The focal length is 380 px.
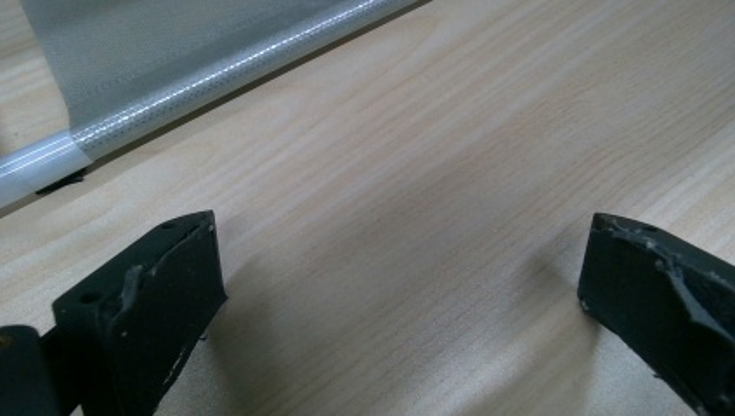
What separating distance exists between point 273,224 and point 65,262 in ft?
0.189

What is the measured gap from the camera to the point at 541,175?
0.118m

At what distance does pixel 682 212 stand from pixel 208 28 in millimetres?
171

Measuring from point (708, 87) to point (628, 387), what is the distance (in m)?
0.115

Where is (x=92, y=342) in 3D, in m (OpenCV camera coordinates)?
(-0.041, 0.020, 0.055)

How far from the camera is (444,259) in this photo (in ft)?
0.348

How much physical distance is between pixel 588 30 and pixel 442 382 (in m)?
0.144

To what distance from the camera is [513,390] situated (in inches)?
3.60

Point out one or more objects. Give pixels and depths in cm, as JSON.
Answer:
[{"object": "table", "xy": [451, 174], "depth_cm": 11.8}]

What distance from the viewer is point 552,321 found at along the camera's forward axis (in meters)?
0.099

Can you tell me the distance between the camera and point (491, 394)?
91mm

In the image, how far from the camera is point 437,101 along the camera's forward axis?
13.1 cm

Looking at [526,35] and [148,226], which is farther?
[526,35]

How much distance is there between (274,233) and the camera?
0.109 metres

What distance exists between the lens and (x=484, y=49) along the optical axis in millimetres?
143

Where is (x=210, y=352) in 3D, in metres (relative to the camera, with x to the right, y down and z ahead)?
(-0.040, 0.037, 0.095)

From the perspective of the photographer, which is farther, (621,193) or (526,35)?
(526,35)

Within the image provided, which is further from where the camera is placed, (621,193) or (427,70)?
(427,70)
